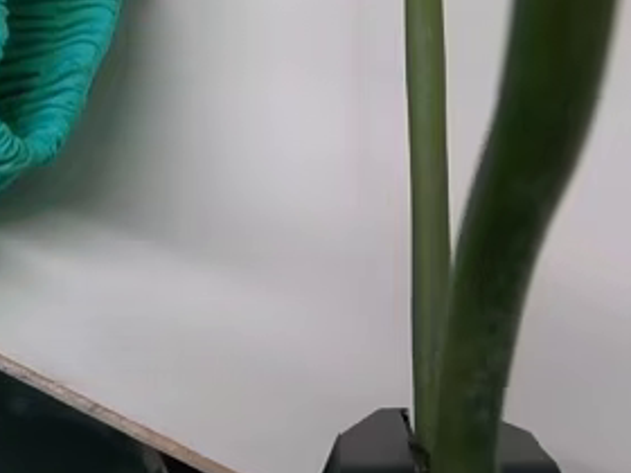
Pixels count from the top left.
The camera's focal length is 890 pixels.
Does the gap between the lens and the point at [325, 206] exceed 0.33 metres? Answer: no
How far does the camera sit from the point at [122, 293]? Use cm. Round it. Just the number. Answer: 15
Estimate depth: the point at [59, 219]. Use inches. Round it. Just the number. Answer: 6
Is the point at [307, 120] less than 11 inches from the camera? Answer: yes
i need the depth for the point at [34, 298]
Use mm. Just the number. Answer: 151
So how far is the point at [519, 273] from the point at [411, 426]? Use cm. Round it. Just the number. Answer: 3
